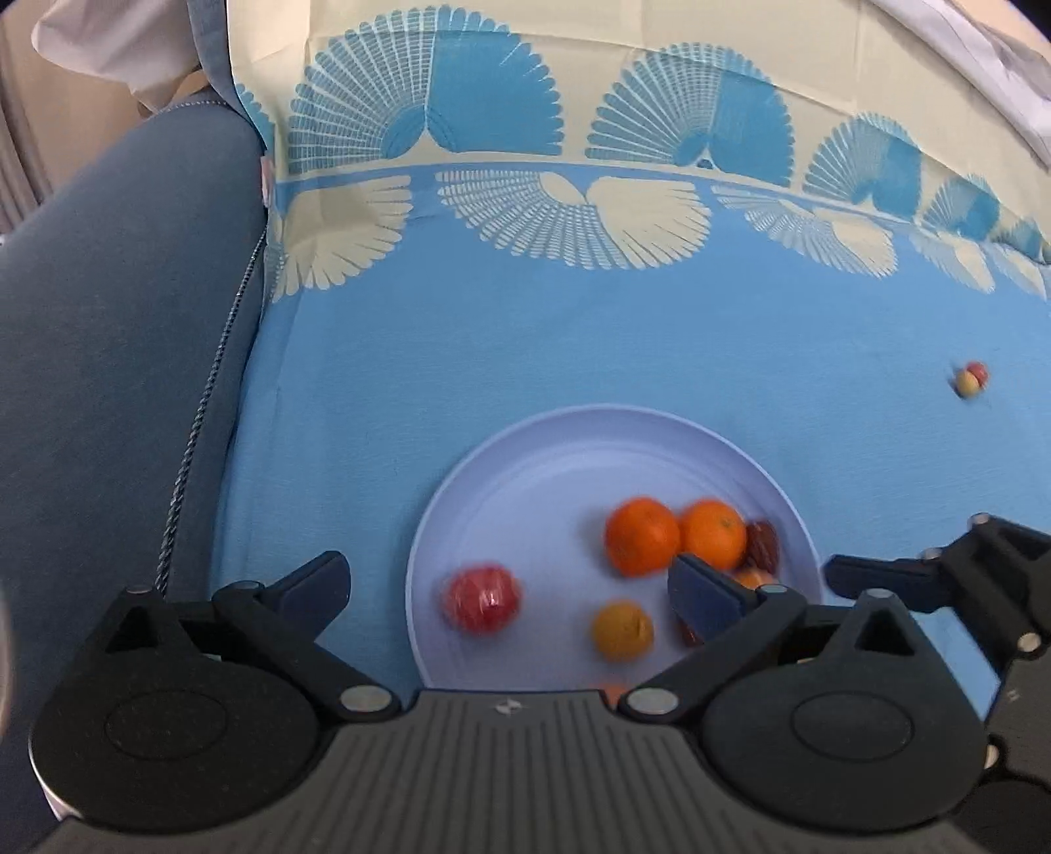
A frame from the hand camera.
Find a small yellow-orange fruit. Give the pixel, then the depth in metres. <621, 629>, 0.19 m
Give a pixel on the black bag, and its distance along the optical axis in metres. can't see any black bag
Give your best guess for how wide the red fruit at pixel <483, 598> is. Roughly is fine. 0.03 m
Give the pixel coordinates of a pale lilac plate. <525, 454>
